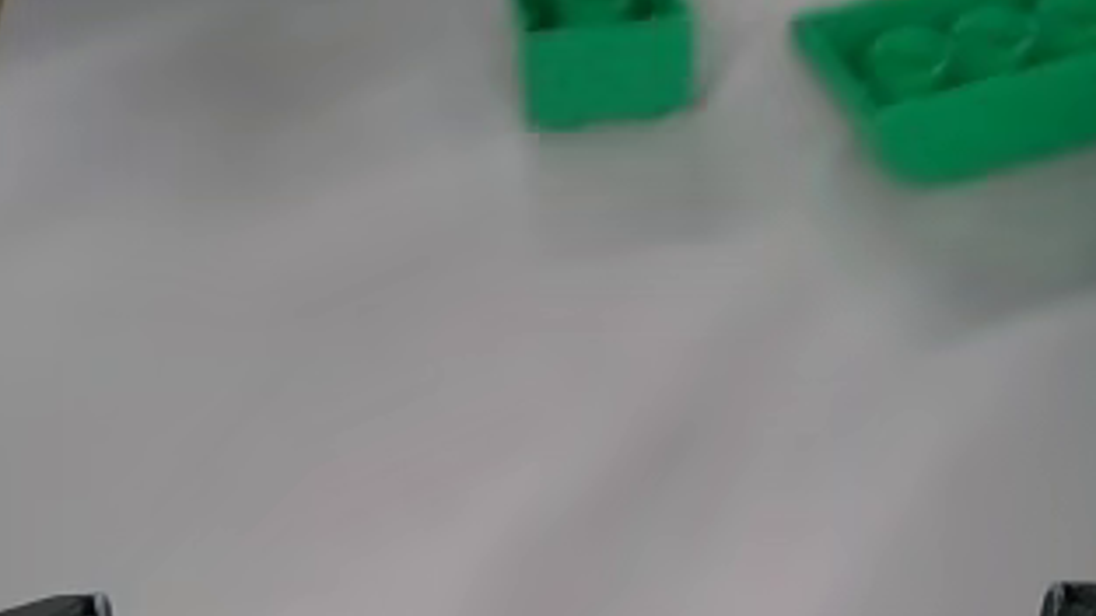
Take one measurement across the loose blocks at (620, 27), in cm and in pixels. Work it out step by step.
Real size: about 3.0 cm
Opposite edges: (518, 39), (692, 19)
Size in pixels = sqrt((692 - 518)^2 + (39 - 19)^2) = 175 px
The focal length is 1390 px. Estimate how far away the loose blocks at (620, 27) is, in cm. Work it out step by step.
Depth = focal length * real size / size in pixels = 1390 * 3.0 / 175 = 23.8 cm
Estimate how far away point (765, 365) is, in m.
0.22
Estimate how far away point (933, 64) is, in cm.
22.8
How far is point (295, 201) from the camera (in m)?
0.25
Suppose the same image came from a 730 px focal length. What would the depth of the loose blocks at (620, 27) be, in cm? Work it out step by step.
Depth = focal length * real size / size in pixels = 730 * 3.0 / 175 = 12.5 cm
